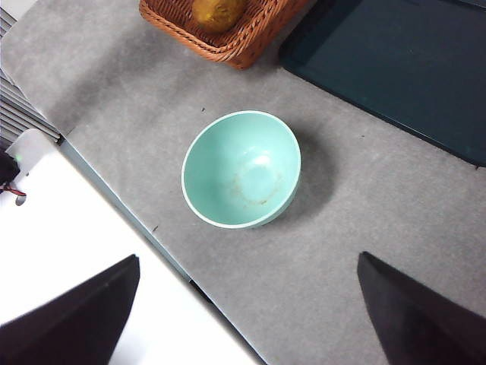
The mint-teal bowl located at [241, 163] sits 38 cm from the camera.
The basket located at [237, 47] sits 37 cm from the camera.
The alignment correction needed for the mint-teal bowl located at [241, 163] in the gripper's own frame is 1 cm left and 5 cm down.
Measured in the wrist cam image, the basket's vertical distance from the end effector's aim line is 7 cm up.
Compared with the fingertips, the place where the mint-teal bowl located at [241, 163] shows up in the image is higher.
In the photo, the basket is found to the left of the gripper.
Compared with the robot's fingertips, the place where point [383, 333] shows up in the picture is lower.
